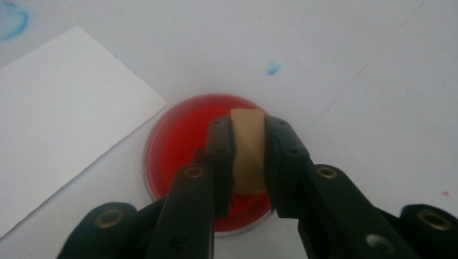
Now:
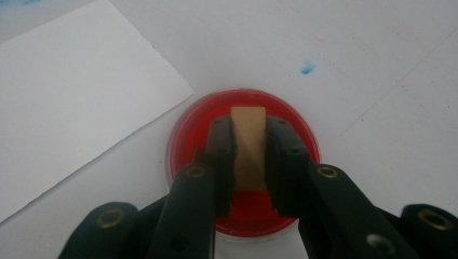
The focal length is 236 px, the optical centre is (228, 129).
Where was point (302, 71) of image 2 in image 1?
[268, 72]
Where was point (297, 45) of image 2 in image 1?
[261, 49]
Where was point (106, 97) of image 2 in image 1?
[84, 117]
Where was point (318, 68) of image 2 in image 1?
[282, 68]
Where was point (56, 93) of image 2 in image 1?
[37, 118]
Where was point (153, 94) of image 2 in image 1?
[129, 109]
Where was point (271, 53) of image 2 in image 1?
[237, 59]
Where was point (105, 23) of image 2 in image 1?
[79, 49]
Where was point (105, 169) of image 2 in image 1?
[88, 184]
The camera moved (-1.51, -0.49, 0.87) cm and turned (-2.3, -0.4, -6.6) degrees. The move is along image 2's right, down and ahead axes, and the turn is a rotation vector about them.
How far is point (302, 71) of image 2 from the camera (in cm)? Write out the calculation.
Match in image 1: (268, 72)
Lens distortion: small
With the camera's turn undone = (268, 72) rotated by (2.3, 0.4, 6.6) degrees = (277, 67)
Shift in x = 277 - 302 = -25 px
Pixels from centre = 277 - 228 = 49 px
Depth = (focal length * move right - pixels from centre * move ahead) / shift = (236 * (-1.51) - 49 * 0.87) / (-25) = (-356.36 - 42.63) / (-25) = -398.99 / (-25) = 16.0 cm
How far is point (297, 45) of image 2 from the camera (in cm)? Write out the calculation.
Match in image 1: (261, 49)
Lens distortion: small
With the camera's turn undone = (261, 49) rotated by (2.3, 0.4, 6.6) degrees = (273, 43)
Shift in x = 273 - 297 = -24 px
Pixels from centre = 273 - 228 = 45 px
Depth = (focal length * move right - pixels from centre * move ahead) / shift = (236 * (-1.51) - 45 * 0.87) / (-24) = (-356.36 - 39.15) / (-24) = -395.51 / (-24) = 16.5 cm
